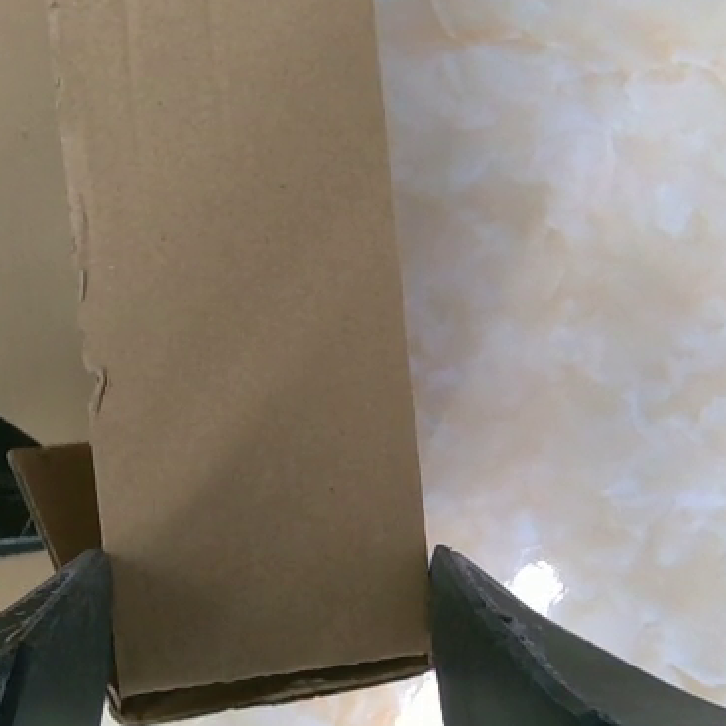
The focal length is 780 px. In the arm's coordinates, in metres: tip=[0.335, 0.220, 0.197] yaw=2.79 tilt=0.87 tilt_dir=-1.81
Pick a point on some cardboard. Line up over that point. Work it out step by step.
Cardboard: pixel (223, 102)
Where the gripper would land: (276, 570)
Error right in the picture ≈ -0.010 m
Error up in the picture ≈ 0.088 m
Picture right, in the arm's axes = (cos(yaw), sin(yaw)) = (cos(2.79), sin(2.79)) = (-0.939, 0.344)
Picture up, in the arm's axes = (-sin(yaw), cos(yaw)) = (-0.344, -0.939)
Move = error right × picture right + error up × picture up = -0.010 × (-0.939, 0.344) + 0.088 × (-0.344, -0.939) = (-0.021, -0.086) m
Target = tip + move = (0.335, 0.220) + (-0.021, -0.086) = (0.314, 0.134) m
Length of the move = √((-0.021)² + (-0.086)²) = 0.089 m
Lined up already (within 0.02 m)? 0.089 ≥ 0.02, so no
